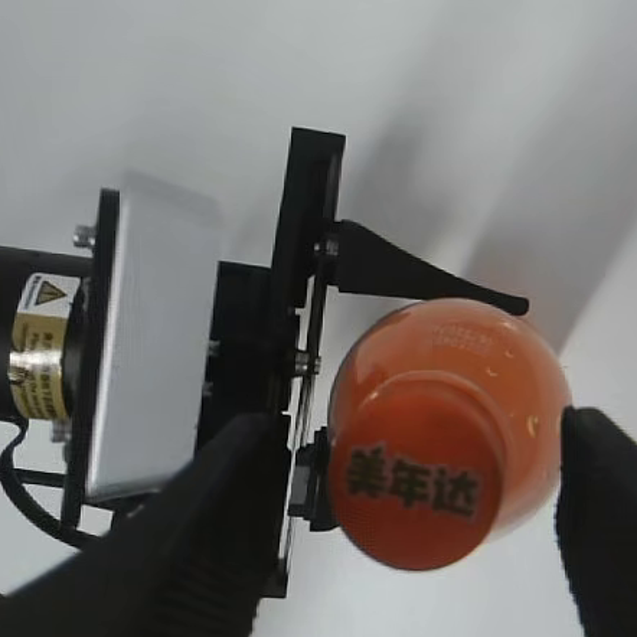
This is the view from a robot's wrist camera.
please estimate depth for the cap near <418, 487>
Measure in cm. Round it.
12 cm

